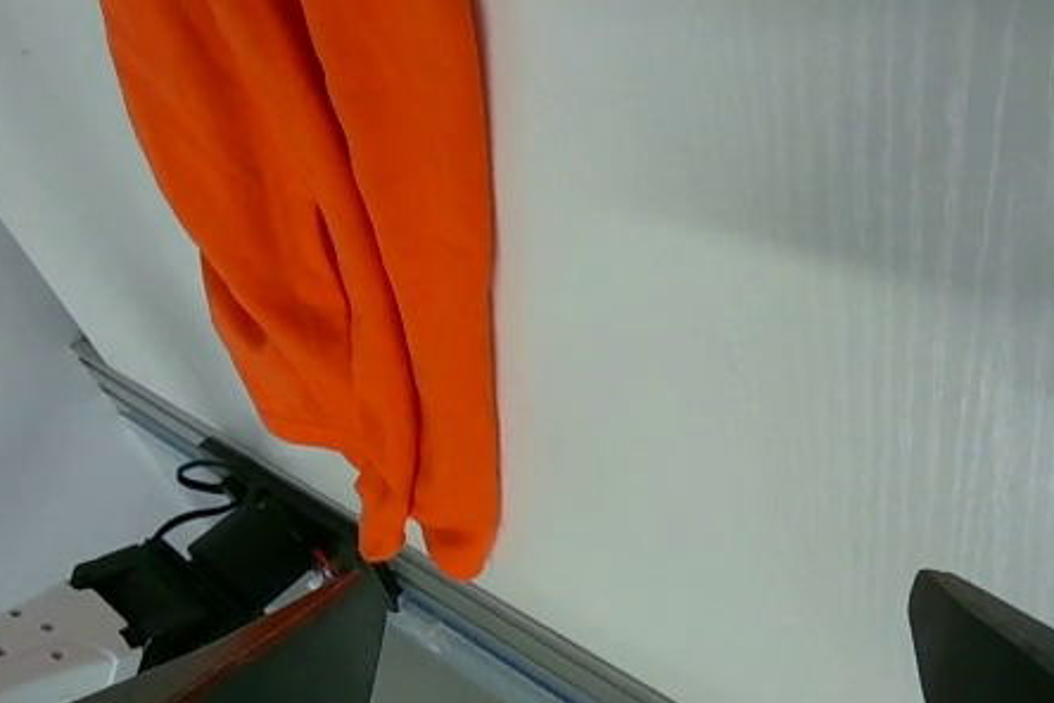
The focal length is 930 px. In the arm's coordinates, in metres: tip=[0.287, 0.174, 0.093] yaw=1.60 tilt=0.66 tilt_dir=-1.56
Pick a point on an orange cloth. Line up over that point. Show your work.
Orange cloth: pixel (297, 46)
Going straight down, the gripper lands at: (897, 320)
Offset right in the image ≈ -0.170 m
Offset up in the image ≈ 0.017 m
Image right, in the arm's axes = (cos(yaw), sin(yaw)) = (cos(1.60), sin(1.60)) = (-0.029, 1.000)
Image up, in the arm's axes = (-sin(yaw), cos(yaw)) = (-1.000, -0.029)
Move = offset right * image right + offset up * image up = -0.170 * (-0.029, 1.000) + 0.017 * (-1.000, -0.029) = (-0.012, -0.170) m
New position = tip + move = (0.287, 0.174) + (-0.012, -0.170) = (0.275, 0.004) m
Distance to move = sqrt((-0.012)^2 + (-0.170)^2) = 0.170 m
Lined up before moving (within 0.02 m)? 0.170 >= 0.02, so no
